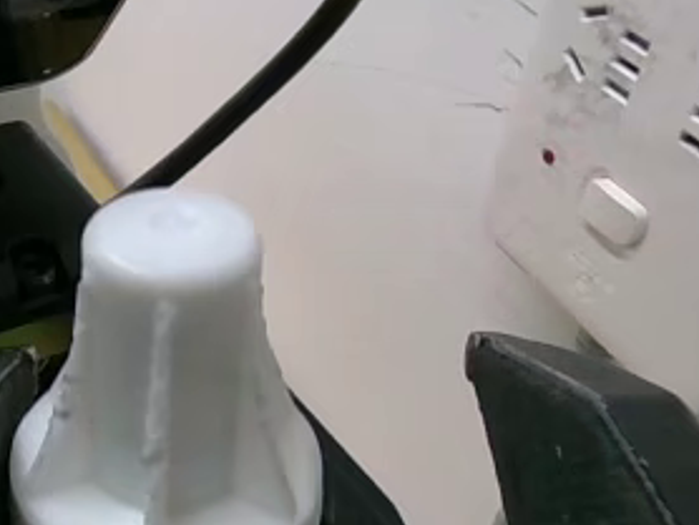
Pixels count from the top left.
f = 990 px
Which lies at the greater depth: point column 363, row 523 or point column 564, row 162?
Point column 564, row 162
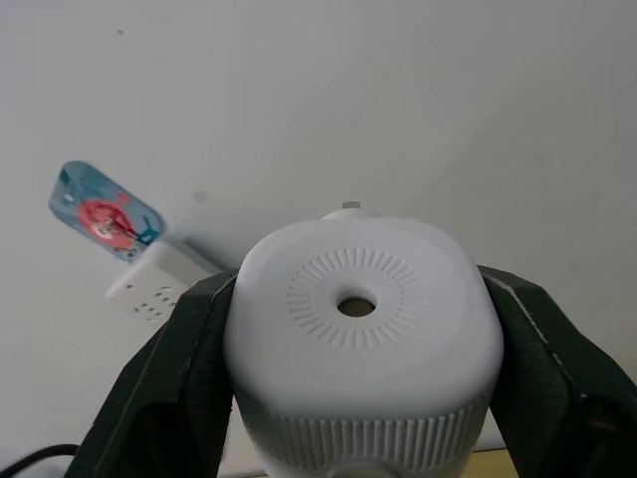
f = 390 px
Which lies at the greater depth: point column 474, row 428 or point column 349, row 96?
Point column 349, row 96
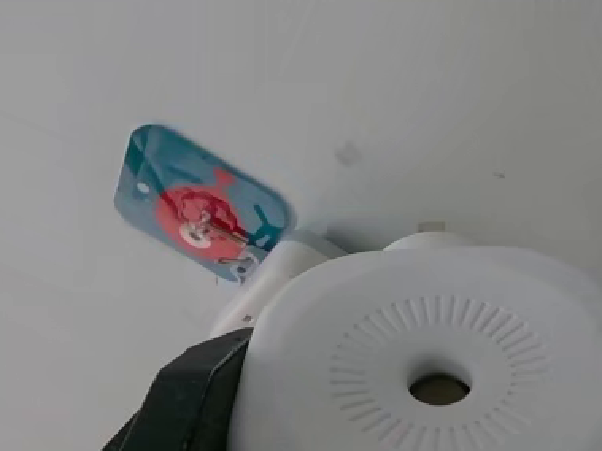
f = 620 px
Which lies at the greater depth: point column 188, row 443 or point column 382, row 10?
Point column 382, row 10
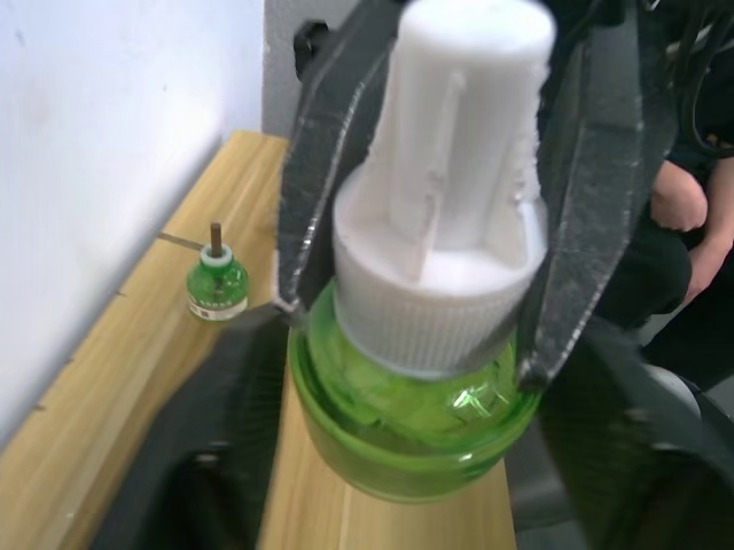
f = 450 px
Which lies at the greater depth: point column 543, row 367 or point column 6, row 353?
Point column 6, row 353
